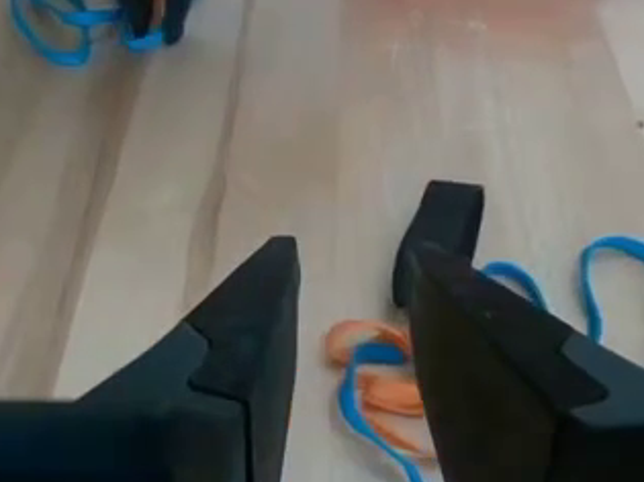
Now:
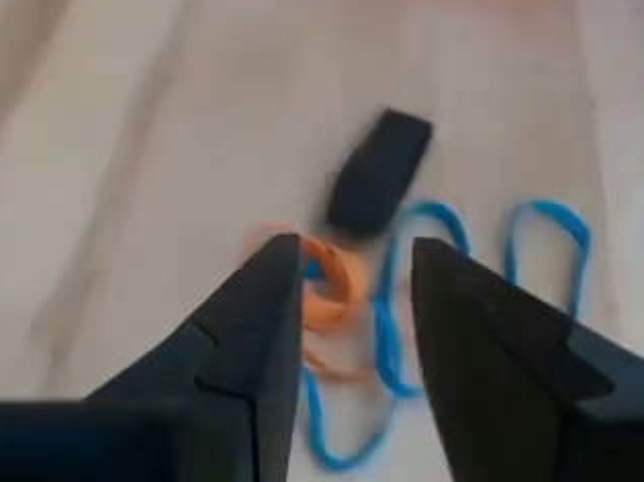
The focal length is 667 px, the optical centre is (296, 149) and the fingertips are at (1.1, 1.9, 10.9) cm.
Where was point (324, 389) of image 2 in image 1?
[425, 473]
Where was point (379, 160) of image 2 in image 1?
[429, 230]
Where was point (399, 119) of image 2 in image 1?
[444, 187]
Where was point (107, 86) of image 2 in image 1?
[169, 217]
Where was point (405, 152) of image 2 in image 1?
[458, 219]
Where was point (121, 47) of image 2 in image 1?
[176, 176]
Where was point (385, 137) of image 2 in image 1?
[431, 207]
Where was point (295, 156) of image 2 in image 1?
[354, 246]
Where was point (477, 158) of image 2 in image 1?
[535, 209]
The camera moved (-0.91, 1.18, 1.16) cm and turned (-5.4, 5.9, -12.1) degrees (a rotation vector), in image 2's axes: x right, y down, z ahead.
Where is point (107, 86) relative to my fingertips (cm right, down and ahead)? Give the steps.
Same point in image 1: (169, 217)
Lens distortion: small
With the camera's turn undone = (169, 217) rotated by (5.4, -5.9, 12.1) degrees = (92, 119)
Parallax in y = 119 - 86 = 33 px
Pixels from centre = 119 - 149 = -30 px
Depth = (focal length * move down - pixels from centre * move ahead) / parallax = (667 * 1.18 - (-30) * 1.16) / 33 = (787.06 - (-34.8)) / 33 = 821.86 / 33 = 24.9 cm
Right of the camera = (x - centre x) * depth / focal length = (107 - 296) * 24.9 / 667 = -7.1 cm
Down from the camera = (y - centre y) * depth / focal length = (86 - 149) * 24.9 / 667 = -2.4 cm
Offset = (right, down, depth) - fingertips = (-7.1, -2.4, 24.9) - (1.1, 1.9, 10.9) = (-8.2, -4.3, 14.0) cm
Is that point where the fingertips would close? no
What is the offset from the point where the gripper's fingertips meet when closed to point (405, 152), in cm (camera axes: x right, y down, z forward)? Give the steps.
Same point in image 1: (458, 219)
Lens distortion: small
With the camera's turn undone = (458, 219) rotated by (5.4, -5.9, 12.1) degrees = (375, 180)
Parallax in x = 375 - 405 = -30 px
Pixels from centre = 375 - 296 = 79 px
Depth = (focal length * move right - pixels from centre * move ahead) / parallax = (667 * (-0.91) - 79 * 1.16) / (-30) = (-606.97 - 91.64) / (-30) = -698.61 / (-30) = 23.3 cm
Right of the camera = (x - centre x) * depth / focal length = (405 - 296) * 23.3 / 667 = 3.8 cm
Down from the camera = (y - centre y) * depth / focal length = (152 - 149) * 23.3 / 667 = 0.1 cm
Offset = (right, down, depth) - fingertips = (3.8, 0.1, 23.3) - (1.1, 1.9, 10.9) = (2.7, -1.8, 12.4) cm
Is that point where the fingertips would close? no
